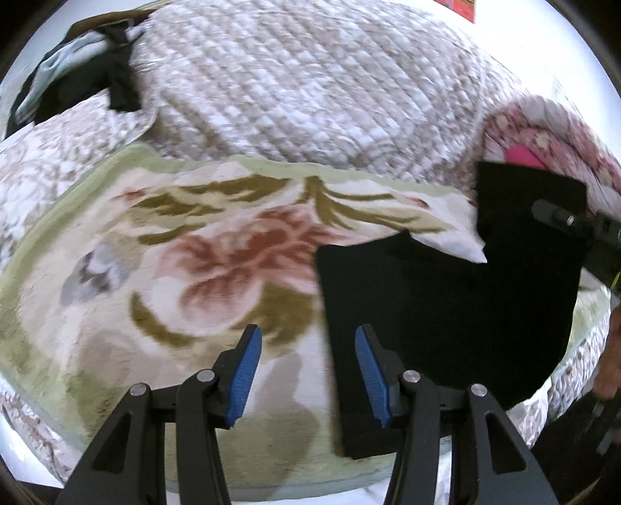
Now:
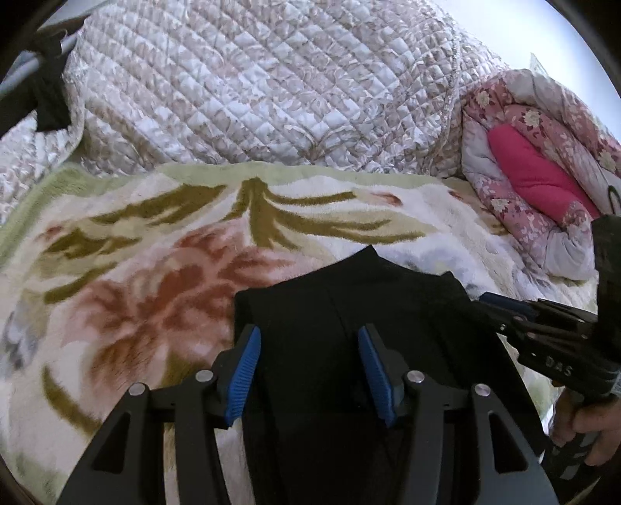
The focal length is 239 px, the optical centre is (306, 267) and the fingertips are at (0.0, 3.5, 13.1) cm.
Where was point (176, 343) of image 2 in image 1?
[270, 278]
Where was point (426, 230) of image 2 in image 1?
[447, 227]
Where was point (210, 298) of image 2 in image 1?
[295, 251]
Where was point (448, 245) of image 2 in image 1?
[464, 240]
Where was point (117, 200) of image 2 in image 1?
[202, 177]
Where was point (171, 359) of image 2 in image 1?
[267, 288]
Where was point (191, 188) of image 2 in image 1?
[262, 177]
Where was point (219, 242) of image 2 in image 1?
[295, 217]
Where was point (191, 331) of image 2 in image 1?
[284, 269]
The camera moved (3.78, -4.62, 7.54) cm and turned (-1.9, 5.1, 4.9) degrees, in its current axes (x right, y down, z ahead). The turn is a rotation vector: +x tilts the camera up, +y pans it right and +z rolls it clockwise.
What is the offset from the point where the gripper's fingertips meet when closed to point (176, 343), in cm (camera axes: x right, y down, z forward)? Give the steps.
Match in image 1: (270, 278)
Lens distortion: too large to triangulate
Depth: about 14.3 cm
Right of the camera: about -9.2 cm
Down from the camera: about 5.4 cm
From the fingertips = (right, down, depth) - fingertips = (-9.2, 5.4, 14.3) - (0.0, 3.5, 13.1) = (-9.2, 1.9, 1.2) cm
If I closed now, would that point be between the fingertips? no
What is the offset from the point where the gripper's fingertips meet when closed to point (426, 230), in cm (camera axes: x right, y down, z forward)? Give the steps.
Match in image 1: (447, 227)
Lens distortion: too large to triangulate
Depth: about 28.3 cm
Right of the camera: about 15.8 cm
Down from the camera: about -4.8 cm
From the fingertips = (right, down, depth) - fingertips = (15.8, -4.8, 28.3) - (0.0, 3.5, 13.1) = (15.8, -8.3, 15.2) cm
If I closed now, would that point be between the fingertips? no
